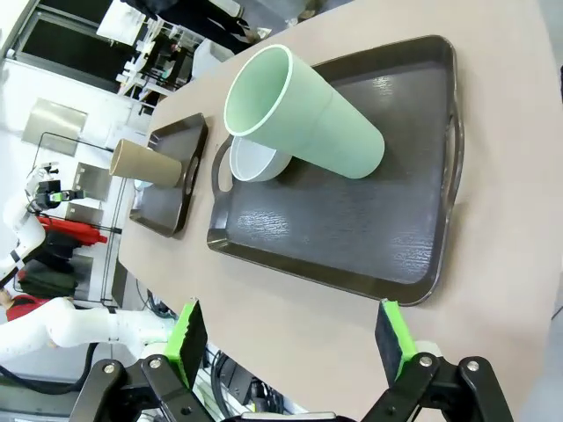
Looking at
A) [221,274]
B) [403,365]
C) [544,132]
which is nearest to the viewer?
[403,365]

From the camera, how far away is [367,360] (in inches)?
11.97

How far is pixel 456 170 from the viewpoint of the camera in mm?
239

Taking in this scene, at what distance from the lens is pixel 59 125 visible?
3341 mm

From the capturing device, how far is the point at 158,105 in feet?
3.44

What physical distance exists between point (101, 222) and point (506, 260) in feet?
15.00

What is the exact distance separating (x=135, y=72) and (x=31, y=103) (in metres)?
1.86

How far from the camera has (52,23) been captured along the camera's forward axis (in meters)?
2.93

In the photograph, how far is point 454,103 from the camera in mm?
255

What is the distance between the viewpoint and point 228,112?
0.28 meters

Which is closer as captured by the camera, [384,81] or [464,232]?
[464,232]

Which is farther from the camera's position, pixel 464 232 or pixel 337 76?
pixel 337 76

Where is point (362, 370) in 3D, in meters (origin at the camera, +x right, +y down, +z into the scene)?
(0.085, 0.159, 0.305)

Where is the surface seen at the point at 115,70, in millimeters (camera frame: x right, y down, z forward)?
(-2358, -2113, 3731)

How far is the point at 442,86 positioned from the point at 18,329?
3.589 feet

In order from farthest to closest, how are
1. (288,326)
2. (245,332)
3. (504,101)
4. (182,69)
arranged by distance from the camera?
(182,69), (245,332), (288,326), (504,101)

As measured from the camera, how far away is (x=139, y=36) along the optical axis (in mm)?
2818

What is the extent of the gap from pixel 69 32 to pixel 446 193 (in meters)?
4.95

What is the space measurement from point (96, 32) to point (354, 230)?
15.926 ft

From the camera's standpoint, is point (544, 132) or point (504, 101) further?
point (504, 101)

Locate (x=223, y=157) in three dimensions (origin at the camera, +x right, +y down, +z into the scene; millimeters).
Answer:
(-107, -113, 566)

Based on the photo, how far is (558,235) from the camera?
0.632 feet

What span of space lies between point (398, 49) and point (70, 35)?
479.6 cm
